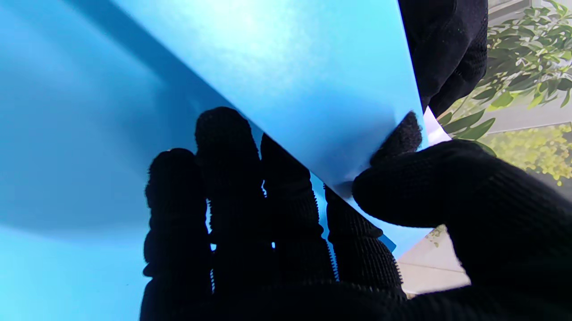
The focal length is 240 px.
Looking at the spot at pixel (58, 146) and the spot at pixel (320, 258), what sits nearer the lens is the spot at pixel (320, 258).
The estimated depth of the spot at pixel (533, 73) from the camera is 449 millimetres.
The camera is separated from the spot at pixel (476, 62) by 174 millimetres.
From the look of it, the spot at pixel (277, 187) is 101 millimetres from the camera.
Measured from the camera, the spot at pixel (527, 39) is 491 millimetres away.
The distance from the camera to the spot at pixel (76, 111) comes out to 118 millimetres.
